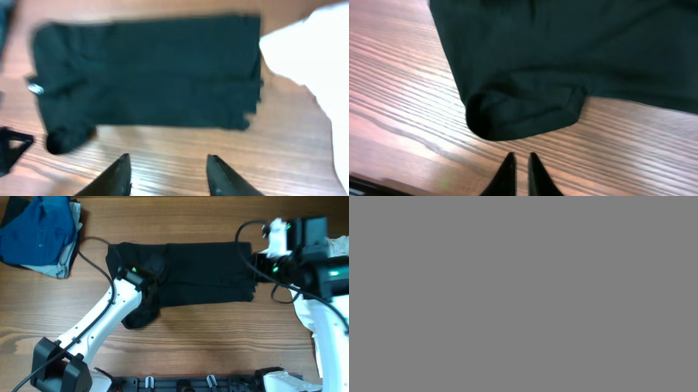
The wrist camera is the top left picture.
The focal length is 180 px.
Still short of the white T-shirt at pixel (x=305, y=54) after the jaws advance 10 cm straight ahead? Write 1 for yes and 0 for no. 1
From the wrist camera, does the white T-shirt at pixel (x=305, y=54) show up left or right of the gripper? I'd say right.
